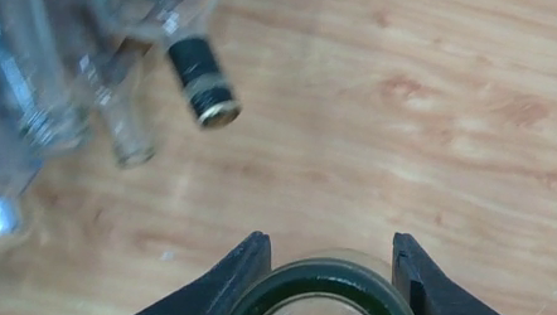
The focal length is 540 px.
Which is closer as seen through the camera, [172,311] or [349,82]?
[172,311]

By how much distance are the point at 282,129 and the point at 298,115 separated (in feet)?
0.062

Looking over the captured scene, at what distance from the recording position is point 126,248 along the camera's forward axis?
1.591ft

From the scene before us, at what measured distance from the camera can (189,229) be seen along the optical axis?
0.483 m

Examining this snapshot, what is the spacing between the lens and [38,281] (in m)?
0.486

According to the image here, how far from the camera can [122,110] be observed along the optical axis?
43.5 cm

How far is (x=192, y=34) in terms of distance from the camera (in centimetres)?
35.4

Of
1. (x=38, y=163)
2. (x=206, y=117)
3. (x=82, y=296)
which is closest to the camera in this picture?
(x=206, y=117)

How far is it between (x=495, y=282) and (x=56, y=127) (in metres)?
0.358

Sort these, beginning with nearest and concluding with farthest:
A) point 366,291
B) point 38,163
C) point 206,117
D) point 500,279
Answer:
point 366,291 < point 206,117 < point 38,163 < point 500,279

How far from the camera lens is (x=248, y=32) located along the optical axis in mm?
522

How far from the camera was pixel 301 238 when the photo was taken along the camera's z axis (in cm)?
47.1

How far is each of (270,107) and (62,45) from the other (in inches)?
6.82

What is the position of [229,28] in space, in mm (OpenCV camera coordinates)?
(-43, -121, 524)

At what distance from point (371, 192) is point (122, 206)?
21.7 cm

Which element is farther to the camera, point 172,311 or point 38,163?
point 38,163

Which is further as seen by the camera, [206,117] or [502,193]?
[502,193]

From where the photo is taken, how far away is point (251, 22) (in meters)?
0.524

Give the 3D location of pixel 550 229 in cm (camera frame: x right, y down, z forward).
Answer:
(24.0, 6.4, 44.9)

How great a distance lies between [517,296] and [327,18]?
1.008ft

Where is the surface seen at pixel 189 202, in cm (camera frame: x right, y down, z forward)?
(-7.6, 3.9, 48.9)

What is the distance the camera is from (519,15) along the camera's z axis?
0.498 metres

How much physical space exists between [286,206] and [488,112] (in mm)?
203
